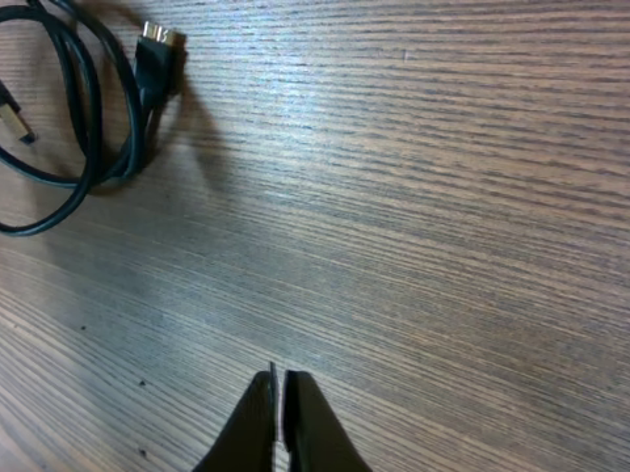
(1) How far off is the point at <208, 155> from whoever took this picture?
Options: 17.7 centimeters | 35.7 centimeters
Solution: 17.7 centimeters
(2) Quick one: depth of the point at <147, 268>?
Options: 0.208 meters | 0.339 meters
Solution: 0.208 meters
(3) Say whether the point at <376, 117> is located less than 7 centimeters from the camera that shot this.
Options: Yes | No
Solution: No
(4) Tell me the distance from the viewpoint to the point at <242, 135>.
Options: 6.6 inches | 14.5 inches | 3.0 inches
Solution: 6.6 inches
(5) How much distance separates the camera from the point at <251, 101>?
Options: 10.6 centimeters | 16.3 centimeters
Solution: 16.3 centimeters
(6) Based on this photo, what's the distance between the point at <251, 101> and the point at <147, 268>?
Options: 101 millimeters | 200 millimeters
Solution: 101 millimeters
